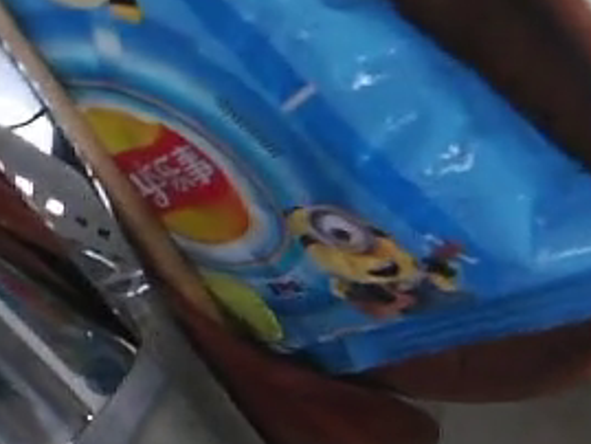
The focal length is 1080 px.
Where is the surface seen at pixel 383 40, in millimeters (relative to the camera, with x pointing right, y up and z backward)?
(14, 30, -185)

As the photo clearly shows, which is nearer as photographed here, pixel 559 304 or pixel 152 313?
pixel 559 304

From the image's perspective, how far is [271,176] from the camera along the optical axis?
0.20 m

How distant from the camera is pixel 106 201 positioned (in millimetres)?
209

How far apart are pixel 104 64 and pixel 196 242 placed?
47 millimetres

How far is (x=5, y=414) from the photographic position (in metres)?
0.23

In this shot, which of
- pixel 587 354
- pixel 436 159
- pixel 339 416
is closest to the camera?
pixel 436 159

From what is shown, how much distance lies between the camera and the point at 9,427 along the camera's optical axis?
22.6 cm

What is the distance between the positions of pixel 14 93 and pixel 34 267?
50mm

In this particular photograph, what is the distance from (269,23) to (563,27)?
0.150 feet

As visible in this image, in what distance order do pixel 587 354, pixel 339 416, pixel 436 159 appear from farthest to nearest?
pixel 339 416 → pixel 587 354 → pixel 436 159

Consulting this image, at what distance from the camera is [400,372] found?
252 mm

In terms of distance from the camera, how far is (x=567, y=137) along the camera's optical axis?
0.618 feet

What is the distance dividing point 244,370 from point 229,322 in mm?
12

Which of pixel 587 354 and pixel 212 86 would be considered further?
pixel 587 354

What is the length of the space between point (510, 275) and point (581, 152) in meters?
0.02

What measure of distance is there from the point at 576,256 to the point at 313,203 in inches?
1.78

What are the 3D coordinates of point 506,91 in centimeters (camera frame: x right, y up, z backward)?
(3.5, 2.2, -19.0)

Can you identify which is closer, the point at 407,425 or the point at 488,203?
the point at 488,203

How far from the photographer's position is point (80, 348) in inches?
9.13

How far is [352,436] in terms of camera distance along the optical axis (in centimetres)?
25.8

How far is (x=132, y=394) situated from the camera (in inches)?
11.34

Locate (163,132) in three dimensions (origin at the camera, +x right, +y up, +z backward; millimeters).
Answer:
(-25, 17, -202)
